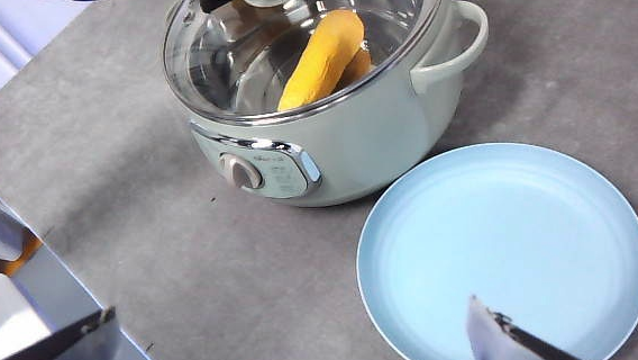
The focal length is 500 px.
> Along the gripper's axis, how far is the yellow ribbed corn at (x=336, y=41) ahead of the jaws? Measure in mm. A rough figure will do. Just the number.
363
> In tool terms, how much left/right and up/down until the tool tip points at the yellow ribbed corn at (x=336, y=41)? Measure in mm. A rough figure will do. Just the number. Positive means left and down.
(-34, -59)
> I'm trying to aim at the lid at (x=234, y=55) — tell me the sideways and up/down shift. Measure in mm. A rough figure will do. Just the number. Count left and down as positive.
(62, -45)
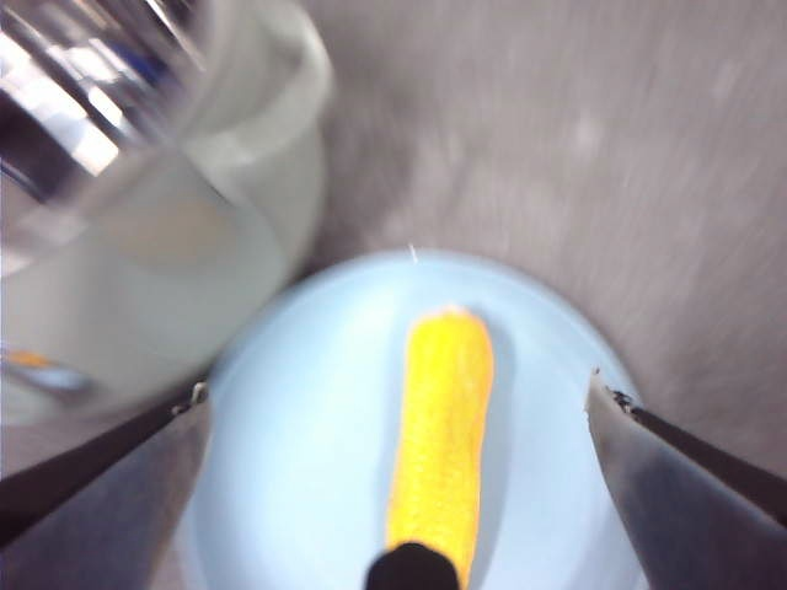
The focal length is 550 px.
> Along the gripper's axis, how far is the yellow ribbed corn at (x=435, y=491) ahead of the jaws? Measure in mm. A rough figure will do. Just the number.
61
> In tool terms, how much left/right and up/down until the tool tip points at the yellow ribbed corn at (x=435, y=491)? Measure in mm. A rough figure will do. Just the number. Use signs: + is left and down.
(-13, 80)
> I'm trying to aim at the light-blue plate at (x=285, y=515) — tell me the sideways and up/down shift. Measure in mm. A rough figure will do. Just the number. Positive means left and down.
(53, 113)
